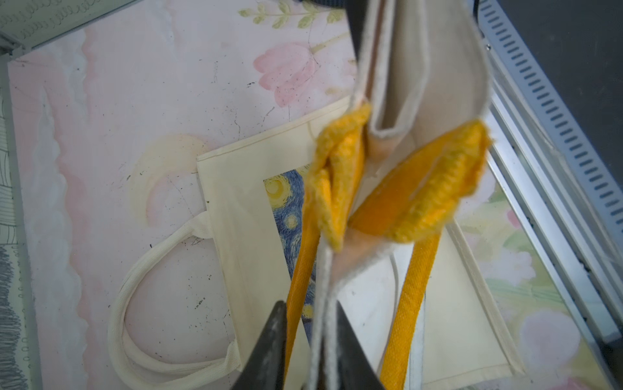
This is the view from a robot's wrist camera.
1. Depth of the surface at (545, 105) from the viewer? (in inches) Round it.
It's roughly 12 inches from the lens.
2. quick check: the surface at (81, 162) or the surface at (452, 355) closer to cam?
It's the surface at (452, 355).
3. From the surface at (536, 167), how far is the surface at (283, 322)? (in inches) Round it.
Just about 16 inches.
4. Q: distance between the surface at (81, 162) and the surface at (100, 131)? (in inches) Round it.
I get 2 inches.
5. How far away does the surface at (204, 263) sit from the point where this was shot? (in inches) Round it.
Roughly 13 inches from the viewpoint.
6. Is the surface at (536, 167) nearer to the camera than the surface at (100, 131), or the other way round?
The surface at (536, 167), by the look of it.
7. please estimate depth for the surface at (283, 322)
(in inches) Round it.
It's roughly 3 inches from the lens.
